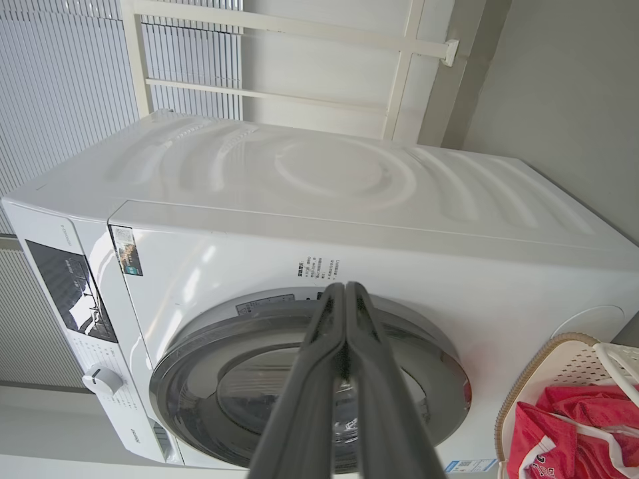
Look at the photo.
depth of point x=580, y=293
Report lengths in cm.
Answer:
43 centimetres
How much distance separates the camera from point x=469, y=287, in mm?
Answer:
425 millimetres
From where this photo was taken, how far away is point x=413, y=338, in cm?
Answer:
41 centimetres
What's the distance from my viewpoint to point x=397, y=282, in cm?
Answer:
42 centimetres
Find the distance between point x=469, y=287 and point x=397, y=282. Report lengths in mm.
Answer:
99 millimetres
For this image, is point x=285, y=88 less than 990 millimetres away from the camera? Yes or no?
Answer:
no
